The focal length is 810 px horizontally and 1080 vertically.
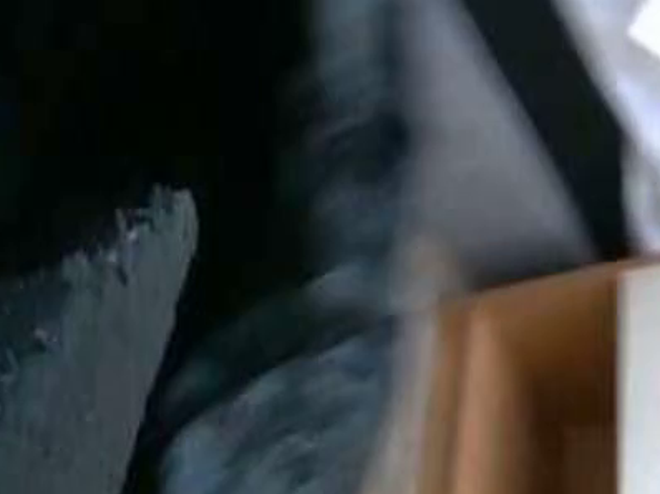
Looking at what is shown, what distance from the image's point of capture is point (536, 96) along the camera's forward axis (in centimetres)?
90.9

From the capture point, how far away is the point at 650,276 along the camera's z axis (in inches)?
35.15

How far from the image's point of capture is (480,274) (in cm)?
114.8

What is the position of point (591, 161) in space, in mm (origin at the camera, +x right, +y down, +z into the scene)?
(326, -79, 969)

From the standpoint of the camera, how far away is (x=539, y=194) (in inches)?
39.36

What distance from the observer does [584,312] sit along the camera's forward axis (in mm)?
1008

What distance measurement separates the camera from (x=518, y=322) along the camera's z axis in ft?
3.471

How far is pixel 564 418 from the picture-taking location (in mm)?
1219

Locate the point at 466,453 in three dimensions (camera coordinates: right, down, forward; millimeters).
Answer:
(173, 193, 998)

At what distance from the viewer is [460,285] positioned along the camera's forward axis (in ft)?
3.798

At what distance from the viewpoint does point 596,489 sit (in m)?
1.172
